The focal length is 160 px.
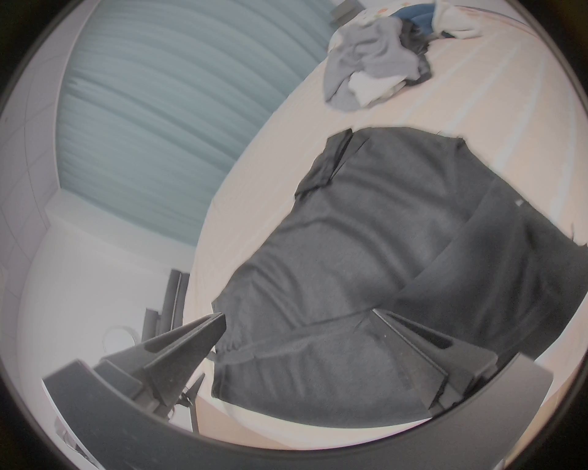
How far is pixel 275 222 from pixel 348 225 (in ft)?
0.58

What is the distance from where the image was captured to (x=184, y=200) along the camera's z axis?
1.69m

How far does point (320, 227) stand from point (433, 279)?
15.4 centimetres

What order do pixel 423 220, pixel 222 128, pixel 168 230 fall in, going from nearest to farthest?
1. pixel 423 220
2. pixel 222 128
3. pixel 168 230

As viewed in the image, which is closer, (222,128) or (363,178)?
(363,178)

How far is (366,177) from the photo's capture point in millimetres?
190

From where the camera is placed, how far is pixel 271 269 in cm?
27.8

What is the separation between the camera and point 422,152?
13.8cm

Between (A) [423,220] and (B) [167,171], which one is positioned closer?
(A) [423,220]

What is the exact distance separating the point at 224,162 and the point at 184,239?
1.49 metres

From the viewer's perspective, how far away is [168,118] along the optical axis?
99.3 cm

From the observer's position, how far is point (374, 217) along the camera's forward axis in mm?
169

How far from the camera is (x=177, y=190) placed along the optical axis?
157.1 cm

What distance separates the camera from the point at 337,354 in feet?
0.47

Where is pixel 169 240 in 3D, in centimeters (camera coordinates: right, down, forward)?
(-191.2, 9.4, 207.4)

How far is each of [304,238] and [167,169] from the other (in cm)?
190.1

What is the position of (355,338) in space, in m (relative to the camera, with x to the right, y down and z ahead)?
(0.063, 0.106, 0.138)

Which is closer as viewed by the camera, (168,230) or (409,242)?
(409,242)

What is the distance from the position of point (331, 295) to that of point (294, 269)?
7.6 centimetres

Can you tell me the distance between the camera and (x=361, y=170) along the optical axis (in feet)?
0.66

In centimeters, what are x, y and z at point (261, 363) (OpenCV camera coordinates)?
(-5.0, 20.7, 21.1)

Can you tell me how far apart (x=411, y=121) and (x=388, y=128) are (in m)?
0.04

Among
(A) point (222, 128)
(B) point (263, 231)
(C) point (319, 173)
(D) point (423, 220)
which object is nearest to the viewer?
(D) point (423, 220)
